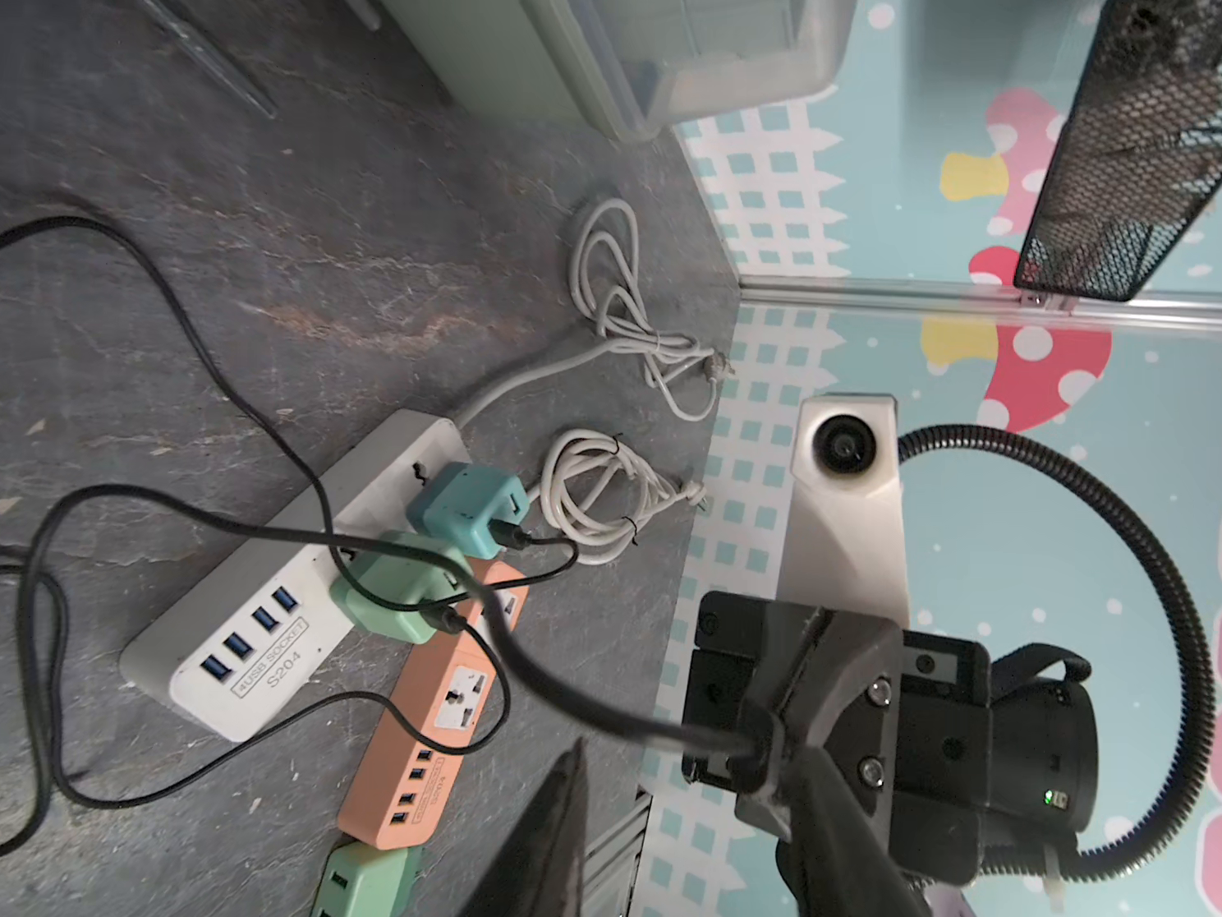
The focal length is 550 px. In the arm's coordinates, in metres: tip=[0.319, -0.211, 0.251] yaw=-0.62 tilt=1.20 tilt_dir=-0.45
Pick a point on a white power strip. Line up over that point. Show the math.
White power strip: at (240, 642)
Where the gripper would land: (7, 561)
Gap right in the image: about 0.042 m
Gap up in the image: about -0.046 m
Image right, in the arm's axes = (cos(yaw), sin(yaw)) = (cos(-0.62), sin(-0.62)) = (0.814, -0.581)
Image up, in the arm's axes = (-sin(yaw), cos(yaw)) = (0.581, 0.814)
Move = gap right * image right + gap up * image up = 0.042 * (0.814, -0.581) + (-0.046) * (0.581, 0.814) = (0.007, -0.062) m
New position = tip + move = (0.319, -0.211) + (0.007, -0.062) = (0.326, -0.273) m
Distance to move = sqrt(0.007^2 + (-0.062)^2) = 0.062 m
Already lined up (within 0.02 m)? 0.062 >= 0.02, so no
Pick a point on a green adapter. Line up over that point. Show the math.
Green adapter: at (365, 885)
Where the gripper would land: (7, 561)
Gap right in the image: about 0.072 m
Gap up in the image: about -0.211 m
Image right, in the arm's axes = (cos(yaw), sin(yaw)) = (cos(-0.62), sin(-0.62)) = (0.814, -0.581)
Image up, in the arm's axes = (-sin(yaw), cos(yaw)) = (0.581, 0.814)
Move = gap right * image right + gap up * image up = 0.072 * (0.814, -0.581) + (-0.211) * (0.581, 0.814) = (-0.064, -0.214) m
New position = tip + move = (0.319, -0.211) + (-0.064, -0.214) = (0.255, -0.425) m
Distance to move = sqrt((-0.064)^2 + (-0.214)^2) = 0.223 m
Already lined up (within 0.02 m)? 0.223 >= 0.02, so no
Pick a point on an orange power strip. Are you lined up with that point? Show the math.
Orange power strip: at (404, 782)
Where the gripper would land: (7, 561)
Gap right in the image: about 0.098 m
Gap up in the image: about -0.167 m
Image right, in the arm's axes = (cos(yaw), sin(yaw)) = (cos(-0.62), sin(-0.62)) = (0.814, -0.581)
Image up, in the arm's axes = (-sin(yaw), cos(yaw)) = (0.581, 0.814)
Move = gap right * image right + gap up * image up = 0.098 * (0.814, -0.581) + (-0.167) * (0.581, 0.814) = (-0.017, -0.193) m
New position = tip + move = (0.319, -0.211) + (-0.017, -0.193) = (0.302, -0.404) m
Distance to move = sqrt((-0.017)^2 + (-0.193)^2) = 0.194 m
Lined up (within 0.02 m)? 0.194 >= 0.02, so no
